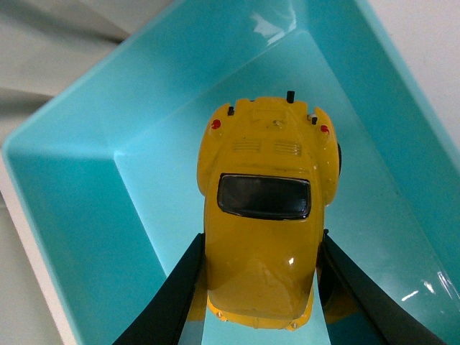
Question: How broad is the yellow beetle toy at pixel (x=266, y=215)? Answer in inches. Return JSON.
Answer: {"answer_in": 1.4}

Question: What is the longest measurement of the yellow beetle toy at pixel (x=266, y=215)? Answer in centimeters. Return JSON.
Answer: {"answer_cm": 7.3}

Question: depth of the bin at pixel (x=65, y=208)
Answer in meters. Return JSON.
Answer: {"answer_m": 0.215}

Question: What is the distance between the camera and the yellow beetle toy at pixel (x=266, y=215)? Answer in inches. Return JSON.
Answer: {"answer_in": 3.2}

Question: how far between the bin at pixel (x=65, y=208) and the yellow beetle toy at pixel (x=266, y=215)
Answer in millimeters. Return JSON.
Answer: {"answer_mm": 191}

